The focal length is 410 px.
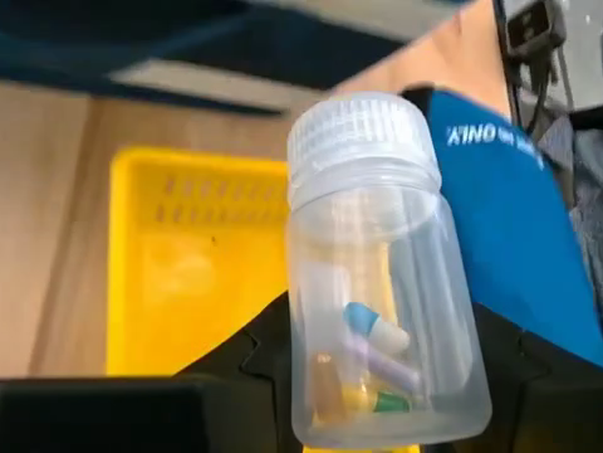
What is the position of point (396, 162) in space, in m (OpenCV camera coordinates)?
(0.019, -0.013, 0.081)

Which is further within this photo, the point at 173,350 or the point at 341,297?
the point at 173,350

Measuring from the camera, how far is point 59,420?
36 mm

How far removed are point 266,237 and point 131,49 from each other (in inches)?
4.21

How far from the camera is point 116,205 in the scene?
0.504 feet

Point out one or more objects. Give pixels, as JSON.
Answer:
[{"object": "clear vial", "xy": [377, 272]}]

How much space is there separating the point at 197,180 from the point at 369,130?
11.4 centimetres

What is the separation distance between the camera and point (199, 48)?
17.6 centimetres

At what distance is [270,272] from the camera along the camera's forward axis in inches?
8.63

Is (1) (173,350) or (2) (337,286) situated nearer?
(2) (337,286)

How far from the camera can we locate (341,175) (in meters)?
0.08

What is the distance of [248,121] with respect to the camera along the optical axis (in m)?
0.24

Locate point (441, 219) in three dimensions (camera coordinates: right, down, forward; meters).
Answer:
(0.028, -0.001, 0.080)

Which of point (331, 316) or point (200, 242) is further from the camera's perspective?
point (200, 242)

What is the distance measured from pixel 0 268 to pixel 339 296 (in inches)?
6.26

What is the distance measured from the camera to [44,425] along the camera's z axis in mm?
37

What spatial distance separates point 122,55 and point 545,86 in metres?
0.40

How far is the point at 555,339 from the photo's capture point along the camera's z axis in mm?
205
